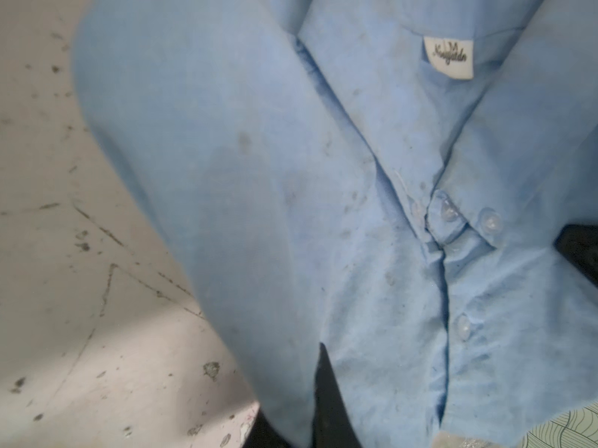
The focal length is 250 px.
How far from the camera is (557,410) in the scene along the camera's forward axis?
0.143m

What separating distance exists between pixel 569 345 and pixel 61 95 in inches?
9.85

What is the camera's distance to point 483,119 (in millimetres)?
129

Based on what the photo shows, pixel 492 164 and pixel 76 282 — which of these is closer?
pixel 76 282

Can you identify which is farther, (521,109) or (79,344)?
(521,109)

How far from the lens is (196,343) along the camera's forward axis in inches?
4.55

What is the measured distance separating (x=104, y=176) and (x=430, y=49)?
152 mm

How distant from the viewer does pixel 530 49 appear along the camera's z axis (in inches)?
4.59

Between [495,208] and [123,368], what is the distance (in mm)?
186

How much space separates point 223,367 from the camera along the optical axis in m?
0.125

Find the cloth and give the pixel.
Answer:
(336,193)

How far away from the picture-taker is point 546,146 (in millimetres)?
120

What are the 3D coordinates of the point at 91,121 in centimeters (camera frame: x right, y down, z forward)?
(-6.8, -3.2, 8.3)

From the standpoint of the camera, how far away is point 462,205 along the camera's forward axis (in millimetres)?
131

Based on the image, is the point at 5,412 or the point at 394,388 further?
the point at 394,388

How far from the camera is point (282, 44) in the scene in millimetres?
88

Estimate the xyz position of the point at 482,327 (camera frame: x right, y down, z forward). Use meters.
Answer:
(0.108, 0.057, 0.147)

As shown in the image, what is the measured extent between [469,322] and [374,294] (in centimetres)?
7.3
